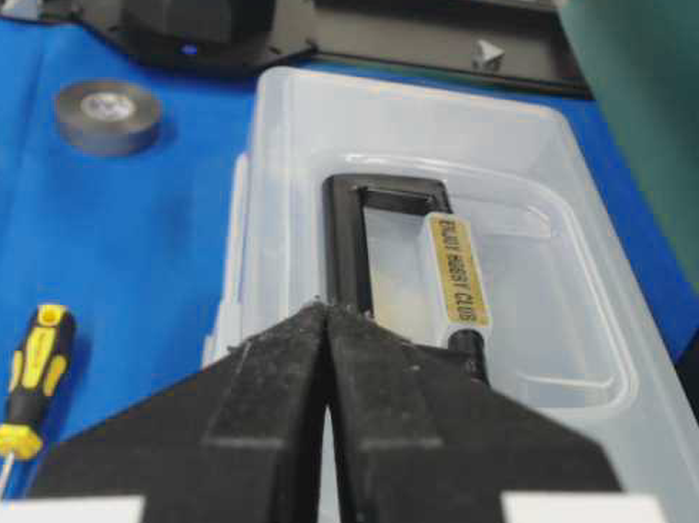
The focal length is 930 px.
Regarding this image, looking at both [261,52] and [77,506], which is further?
[261,52]

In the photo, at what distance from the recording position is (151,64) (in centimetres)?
67.7

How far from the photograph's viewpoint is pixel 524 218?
524 mm

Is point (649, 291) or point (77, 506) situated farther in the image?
point (649, 291)

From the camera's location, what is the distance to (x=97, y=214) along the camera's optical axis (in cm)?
54.1

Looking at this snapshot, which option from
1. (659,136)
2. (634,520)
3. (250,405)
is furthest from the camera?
(659,136)

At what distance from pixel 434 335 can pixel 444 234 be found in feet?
0.195

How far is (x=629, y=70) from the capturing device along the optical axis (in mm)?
724

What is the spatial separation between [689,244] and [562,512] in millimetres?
573

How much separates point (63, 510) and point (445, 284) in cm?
35.5

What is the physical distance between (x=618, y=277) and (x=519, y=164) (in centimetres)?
11.9

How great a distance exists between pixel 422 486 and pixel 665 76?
64.2 cm

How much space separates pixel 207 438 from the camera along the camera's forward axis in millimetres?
99

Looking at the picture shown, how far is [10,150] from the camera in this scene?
0.571m

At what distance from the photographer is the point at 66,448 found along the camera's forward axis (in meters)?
0.096

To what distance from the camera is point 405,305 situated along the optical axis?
444mm

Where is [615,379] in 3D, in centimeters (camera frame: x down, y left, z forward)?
(5.2, -11.6, 40.6)

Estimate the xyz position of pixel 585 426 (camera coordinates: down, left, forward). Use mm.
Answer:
(69, -99, 388)

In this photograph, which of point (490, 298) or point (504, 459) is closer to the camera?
point (504, 459)

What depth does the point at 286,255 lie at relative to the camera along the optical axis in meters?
0.393

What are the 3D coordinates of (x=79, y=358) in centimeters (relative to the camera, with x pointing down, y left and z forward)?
(4.8, 13.3, 45.1)

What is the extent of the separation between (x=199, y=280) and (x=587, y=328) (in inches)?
8.27

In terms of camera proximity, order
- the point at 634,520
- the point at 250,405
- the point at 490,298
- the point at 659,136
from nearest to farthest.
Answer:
the point at 634,520 → the point at 250,405 → the point at 490,298 → the point at 659,136
